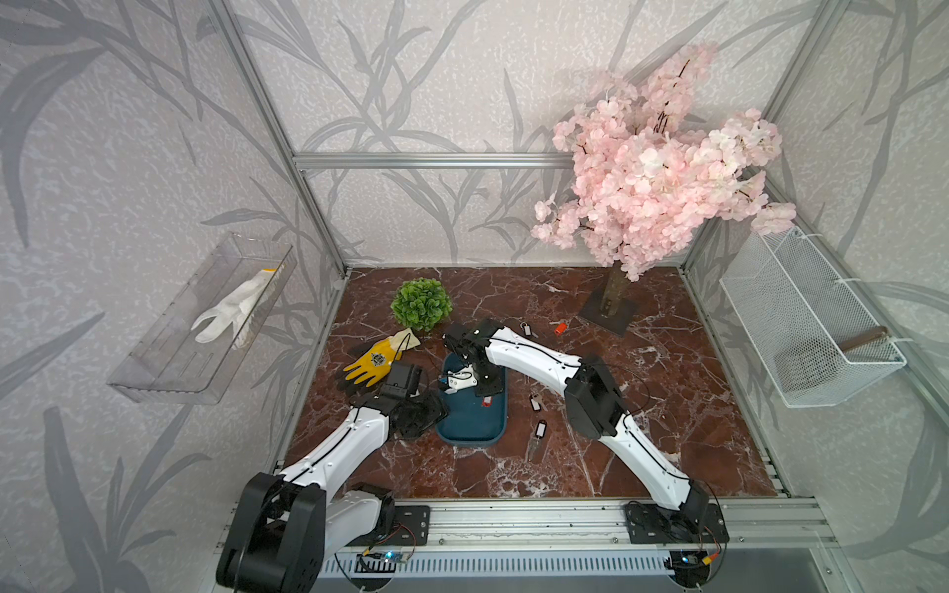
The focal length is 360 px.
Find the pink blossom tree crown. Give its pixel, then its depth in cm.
(635, 204), 67.0 cm
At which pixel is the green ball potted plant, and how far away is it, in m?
(422, 304), 0.957 m
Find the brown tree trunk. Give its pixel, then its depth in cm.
(609, 305), 105.4 cm
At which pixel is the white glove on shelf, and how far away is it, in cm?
(239, 310), 64.6 cm
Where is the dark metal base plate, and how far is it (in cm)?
(620, 322), 108.4 cm
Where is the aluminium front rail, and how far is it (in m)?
(463, 528), 0.760 m
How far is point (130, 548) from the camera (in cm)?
56.3
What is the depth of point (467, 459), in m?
0.841
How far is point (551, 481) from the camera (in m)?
0.809
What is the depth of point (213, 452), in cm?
72.9
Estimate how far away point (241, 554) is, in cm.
41.1
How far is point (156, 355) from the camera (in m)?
0.607
